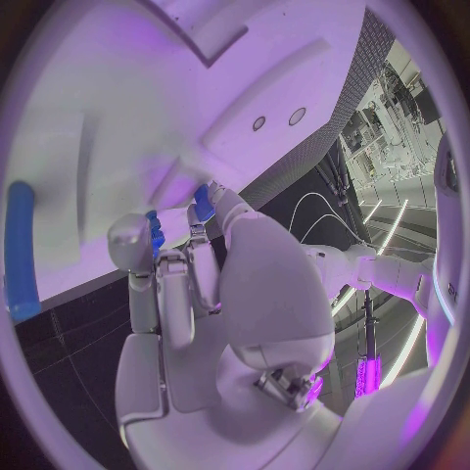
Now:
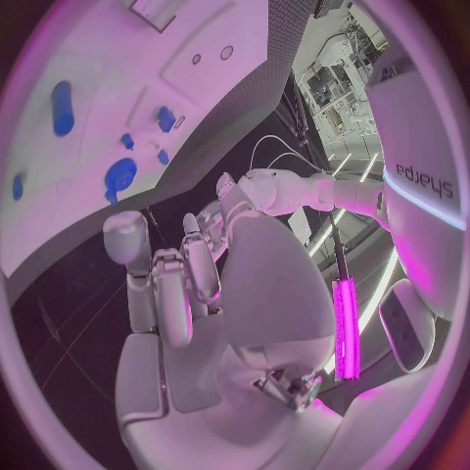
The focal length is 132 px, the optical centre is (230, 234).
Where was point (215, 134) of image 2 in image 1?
[256, 194]
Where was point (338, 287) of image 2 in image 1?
[363, 363]
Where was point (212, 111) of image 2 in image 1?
[259, 176]
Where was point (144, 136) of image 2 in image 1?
[174, 210]
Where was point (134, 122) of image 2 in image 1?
[161, 201]
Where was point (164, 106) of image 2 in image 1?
[203, 184]
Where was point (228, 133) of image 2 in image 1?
[268, 191]
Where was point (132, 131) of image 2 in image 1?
[159, 209]
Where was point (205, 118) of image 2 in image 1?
[248, 184]
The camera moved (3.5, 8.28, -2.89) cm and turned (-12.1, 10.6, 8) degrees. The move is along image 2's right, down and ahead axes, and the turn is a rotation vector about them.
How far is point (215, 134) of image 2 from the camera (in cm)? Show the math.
Match in image 1: (256, 194)
Lens distortion: too large to triangulate
Estimated depth ≈ 37.5 cm
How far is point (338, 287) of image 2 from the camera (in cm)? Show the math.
Match in image 1: (363, 363)
Lens distortion: too large to triangulate
Estimated depth ≈ 49.8 cm
